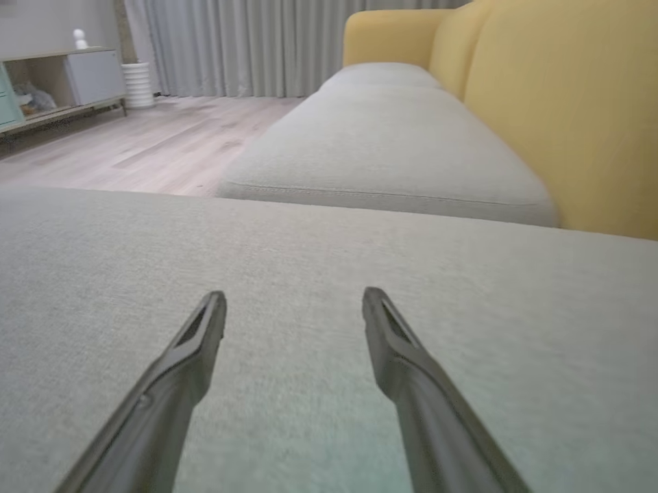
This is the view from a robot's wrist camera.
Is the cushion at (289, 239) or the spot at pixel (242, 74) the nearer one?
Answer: cushion at (289, 239)
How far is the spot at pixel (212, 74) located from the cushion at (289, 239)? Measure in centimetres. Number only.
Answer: 397.8
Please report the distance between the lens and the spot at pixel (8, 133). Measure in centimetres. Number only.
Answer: 210.0
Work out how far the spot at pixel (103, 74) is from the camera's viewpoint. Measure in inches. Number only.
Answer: 97.4
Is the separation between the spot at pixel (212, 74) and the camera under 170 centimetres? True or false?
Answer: false
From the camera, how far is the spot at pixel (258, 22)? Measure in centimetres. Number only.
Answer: 334.8
